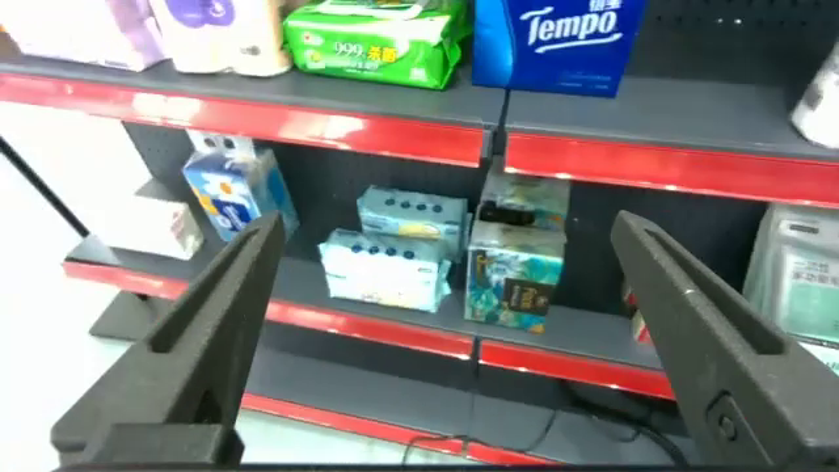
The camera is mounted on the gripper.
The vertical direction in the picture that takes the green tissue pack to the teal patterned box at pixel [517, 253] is down.
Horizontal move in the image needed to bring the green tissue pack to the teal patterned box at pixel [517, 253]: right.
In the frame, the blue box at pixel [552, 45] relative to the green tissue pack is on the right.
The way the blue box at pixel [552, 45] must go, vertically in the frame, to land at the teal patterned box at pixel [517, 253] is down.
